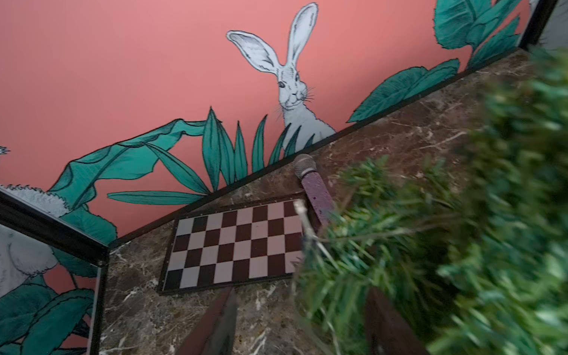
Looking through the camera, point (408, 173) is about 50.0 centimetres away.
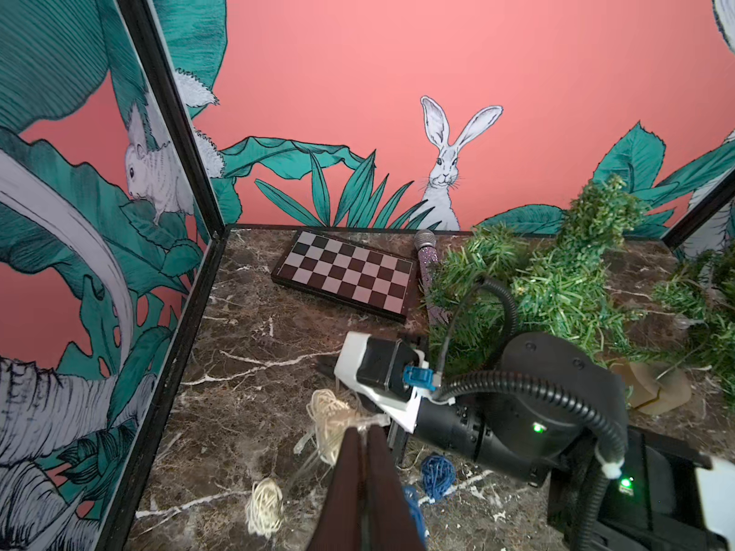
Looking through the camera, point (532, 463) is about 22.4 centimetres away.
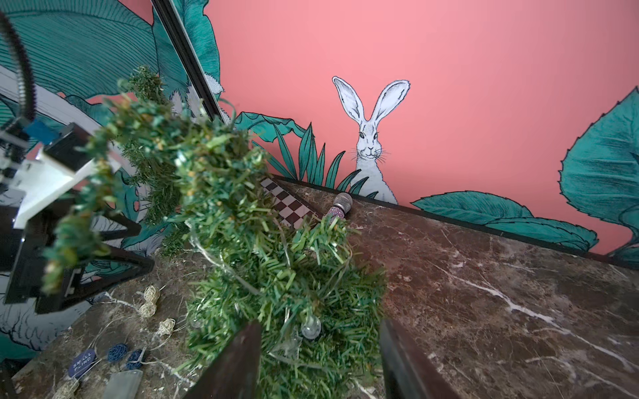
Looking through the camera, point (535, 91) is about 35.0 centimetres away.
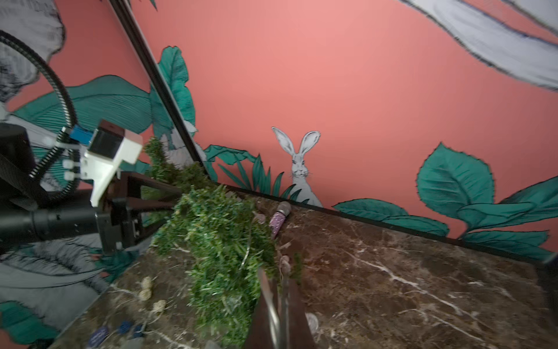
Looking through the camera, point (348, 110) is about 51.7 centimetres away.
